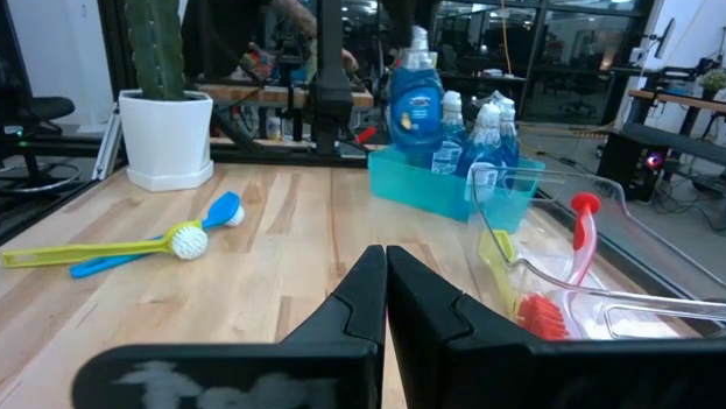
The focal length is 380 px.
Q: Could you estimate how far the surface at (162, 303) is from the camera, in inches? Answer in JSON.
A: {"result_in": 13.6}
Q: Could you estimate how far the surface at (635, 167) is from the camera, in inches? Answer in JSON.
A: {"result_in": 119.2}
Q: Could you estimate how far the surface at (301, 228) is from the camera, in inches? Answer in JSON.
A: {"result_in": 19.9}
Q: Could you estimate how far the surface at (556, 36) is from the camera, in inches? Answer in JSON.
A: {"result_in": 154.6}
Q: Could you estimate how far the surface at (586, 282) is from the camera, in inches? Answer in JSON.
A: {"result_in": 16.7}
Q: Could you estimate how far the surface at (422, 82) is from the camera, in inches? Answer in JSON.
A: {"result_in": 20.4}
